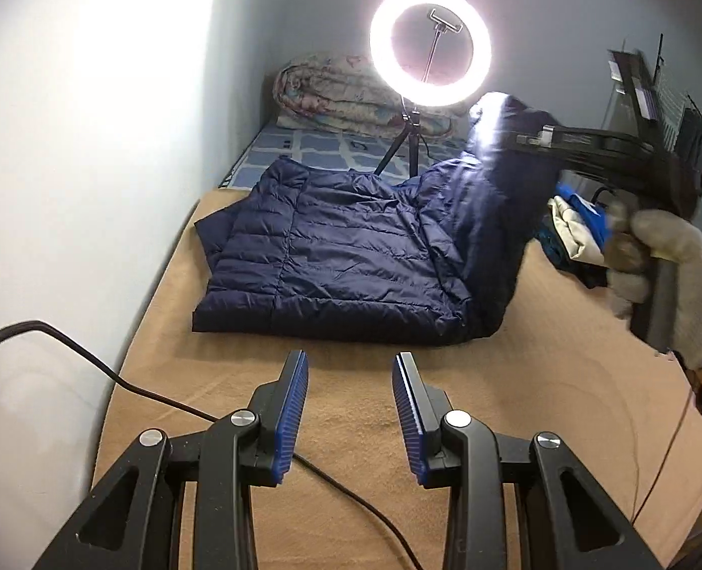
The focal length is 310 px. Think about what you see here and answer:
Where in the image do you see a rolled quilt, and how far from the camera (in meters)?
(342, 95), 0.974 meters

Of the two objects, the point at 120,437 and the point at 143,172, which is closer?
the point at 120,437

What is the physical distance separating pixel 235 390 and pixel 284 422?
20.0 cm

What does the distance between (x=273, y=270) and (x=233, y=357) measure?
4.95 inches

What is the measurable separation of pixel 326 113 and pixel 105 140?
0.952 m

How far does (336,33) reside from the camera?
3.226 feet

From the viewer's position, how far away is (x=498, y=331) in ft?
1.208

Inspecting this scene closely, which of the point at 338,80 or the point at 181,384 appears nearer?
the point at 181,384

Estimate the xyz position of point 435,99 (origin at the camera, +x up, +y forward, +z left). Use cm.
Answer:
(37.4, 52.6, -17.2)

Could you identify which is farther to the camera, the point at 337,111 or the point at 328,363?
the point at 337,111

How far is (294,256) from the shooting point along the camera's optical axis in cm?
39.9

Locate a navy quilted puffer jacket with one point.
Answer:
[337, 261]

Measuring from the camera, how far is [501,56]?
4.020ft

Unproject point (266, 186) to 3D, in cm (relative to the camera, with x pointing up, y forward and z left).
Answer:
(17.2, 50.6, 14.7)

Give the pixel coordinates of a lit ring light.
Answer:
(430, 45)

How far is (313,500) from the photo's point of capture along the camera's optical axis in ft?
0.623

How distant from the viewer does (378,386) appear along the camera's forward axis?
0.278 metres

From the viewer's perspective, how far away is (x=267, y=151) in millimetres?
813

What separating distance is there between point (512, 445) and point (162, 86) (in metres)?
0.474

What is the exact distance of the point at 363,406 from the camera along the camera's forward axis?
259 millimetres

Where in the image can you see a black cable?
(146,391)
